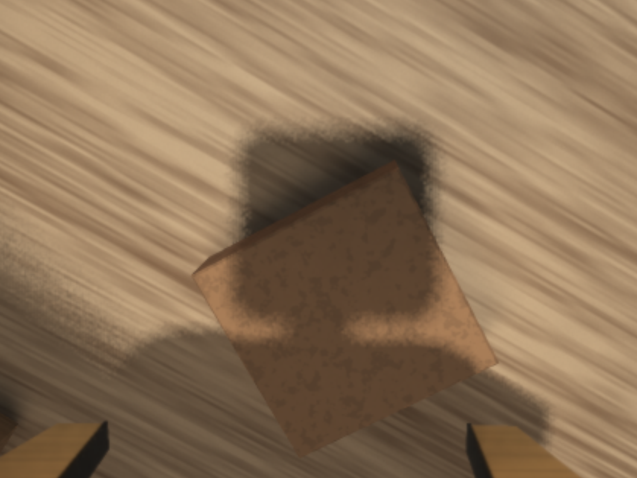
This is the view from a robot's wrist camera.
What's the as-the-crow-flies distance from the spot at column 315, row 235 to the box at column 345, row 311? 24 mm
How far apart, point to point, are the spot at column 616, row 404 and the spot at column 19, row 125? 215 mm
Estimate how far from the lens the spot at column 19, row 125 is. 201 mm
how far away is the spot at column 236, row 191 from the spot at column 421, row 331 73 mm
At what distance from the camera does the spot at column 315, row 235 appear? 179 mm
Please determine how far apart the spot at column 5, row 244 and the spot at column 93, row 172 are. 39 mm
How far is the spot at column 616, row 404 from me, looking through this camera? 208 mm
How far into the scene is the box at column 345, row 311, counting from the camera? 184 mm
